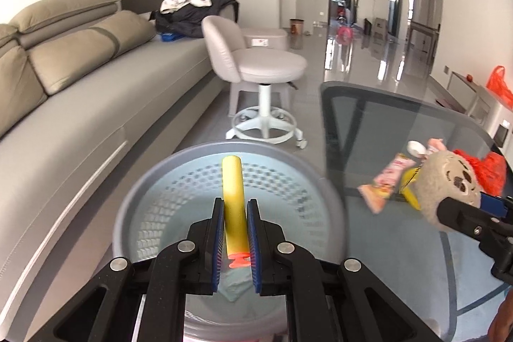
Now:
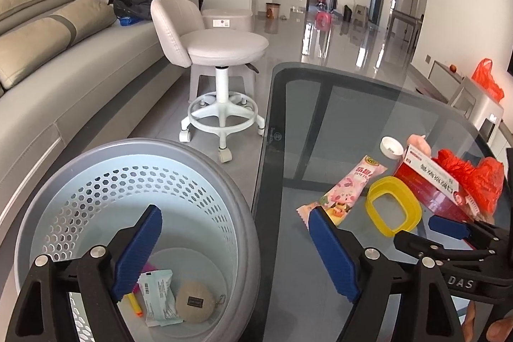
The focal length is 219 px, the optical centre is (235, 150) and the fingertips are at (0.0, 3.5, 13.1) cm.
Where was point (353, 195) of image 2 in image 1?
[394, 179]
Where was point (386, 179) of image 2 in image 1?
[415, 170]
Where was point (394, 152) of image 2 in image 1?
[418, 152]
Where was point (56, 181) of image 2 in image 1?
[156, 174]
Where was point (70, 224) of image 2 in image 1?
[160, 214]
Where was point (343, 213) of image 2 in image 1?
[389, 190]
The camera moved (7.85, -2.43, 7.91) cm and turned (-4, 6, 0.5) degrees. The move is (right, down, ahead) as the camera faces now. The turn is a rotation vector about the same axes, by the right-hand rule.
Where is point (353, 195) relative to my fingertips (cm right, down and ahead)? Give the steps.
In image 1: (394, 179)
Lens distortion: significant, but it mostly cancels in the depth
Corrected for the turn = (394, 179) rotated by (4, -6, -0.5) degrees = (361, 161)
Disparity in y = 161 - 195 = -34 px
Pixels from centre = 161 - 150 = 11 px
Depth = (focal length * move down - pixels from centre * move ahead) / disparity = (219 * (-2.43) - 11 * 7.91) / (-34) = (-532.17 - 87.01) / (-34) = -619.18 / (-34) = 18.2 cm
Right of the camera ≈ 11.1 cm
Down from the camera ≈ 4.3 cm
From the fingertips = (right, down, depth) - fingertips = (11.1, 4.3, 18.2) - (0.0, 3.5, 13.1) = (11.1, 0.8, 5.1) cm
Is that point where the fingertips would close? no
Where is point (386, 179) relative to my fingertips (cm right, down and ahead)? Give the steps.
In image 1: (415, 170)
Lens distortion: significant, but it mostly cancels in the depth
Corrected for the turn = (415, 170) rotated by (4, -6, -0.5) degrees = (379, 152)
Disparity in y = 152 - 179 = -27 px
Pixels from centre = 152 - 150 = 2 px
Depth = (focal length * move down - pixels from centre * move ahead) / disparity = (219 * (-2.43) - 2 * 7.91) / (-27) = (-532.17 - 15.82) / (-27) = -547.99 / (-27) = 20.3 cm
Right of the camera ≈ 17.1 cm
Down from the camera ≈ 3.4 cm
From the fingertips = (right, down, depth) - fingertips = (17.1, 3.4, 20.3) - (0.0, 3.5, 13.1) = (17.1, -0.1, 7.2) cm
Is that point where the fingertips would close? no
